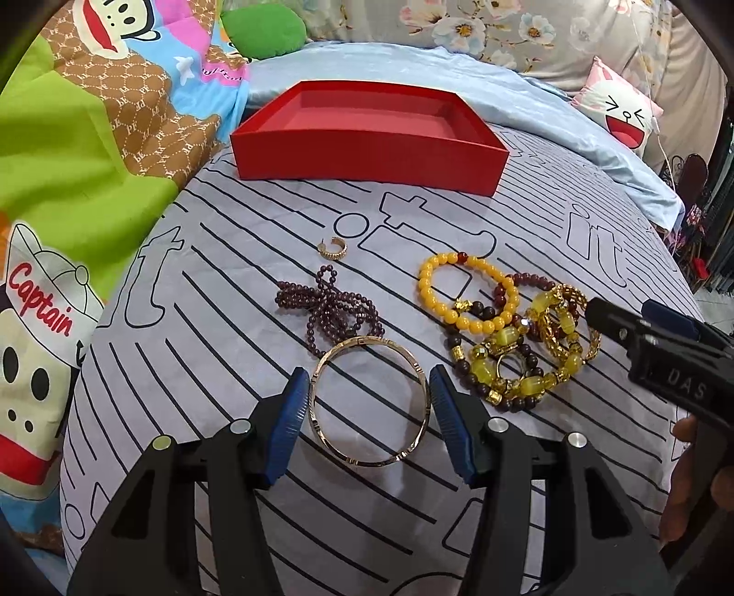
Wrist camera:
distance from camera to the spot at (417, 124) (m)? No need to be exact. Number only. 0.33
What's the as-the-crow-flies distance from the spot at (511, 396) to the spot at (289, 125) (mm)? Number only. 380
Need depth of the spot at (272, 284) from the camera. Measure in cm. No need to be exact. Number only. 17
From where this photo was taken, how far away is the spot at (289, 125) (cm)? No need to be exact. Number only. 31
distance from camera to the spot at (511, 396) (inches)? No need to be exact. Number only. 5
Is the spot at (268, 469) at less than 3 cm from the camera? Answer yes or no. No
